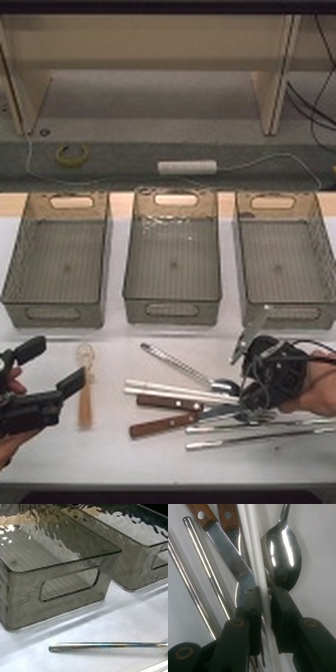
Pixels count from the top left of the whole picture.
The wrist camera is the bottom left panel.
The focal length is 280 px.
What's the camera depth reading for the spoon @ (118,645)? approx. 30.1 cm
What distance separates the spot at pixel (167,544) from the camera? approx. 40.2 cm
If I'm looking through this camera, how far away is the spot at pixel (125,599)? approx. 39.8 cm
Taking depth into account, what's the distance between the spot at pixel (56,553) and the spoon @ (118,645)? approx. 20.8 cm
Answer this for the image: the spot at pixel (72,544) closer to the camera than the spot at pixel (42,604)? no
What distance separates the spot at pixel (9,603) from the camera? approx. 27.7 cm
